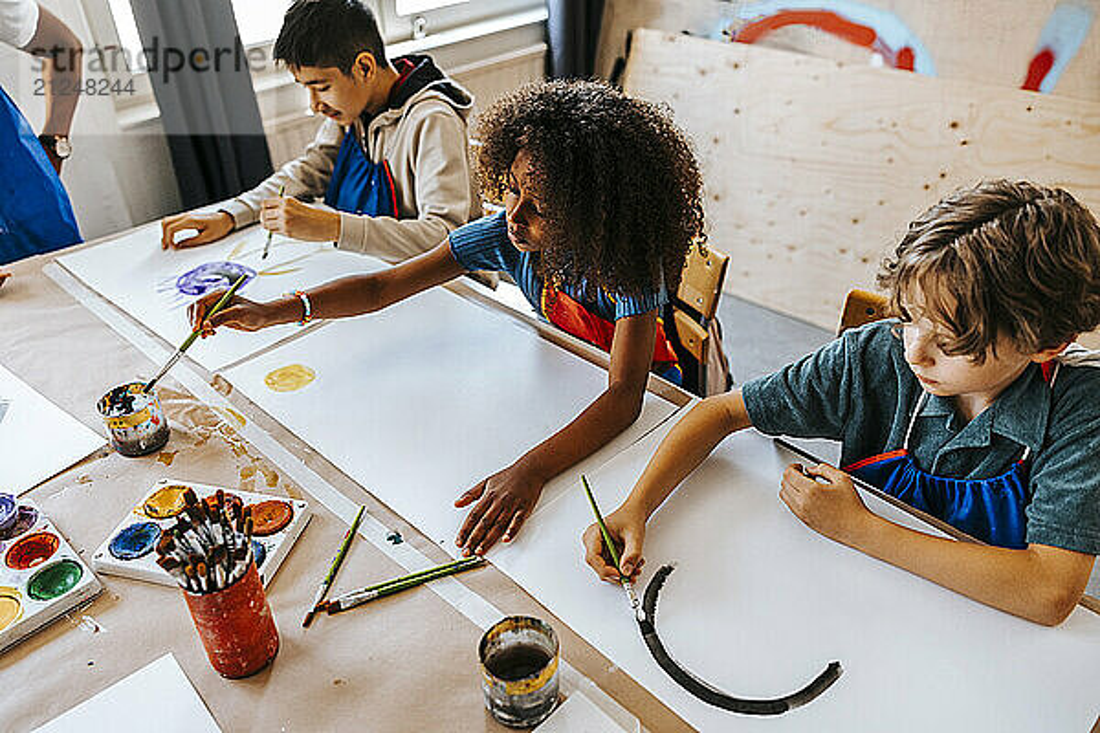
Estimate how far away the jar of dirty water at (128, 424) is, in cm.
100.3
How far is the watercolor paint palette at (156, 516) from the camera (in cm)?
88.4
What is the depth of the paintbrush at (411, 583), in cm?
81.9
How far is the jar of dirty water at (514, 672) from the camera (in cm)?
69.2
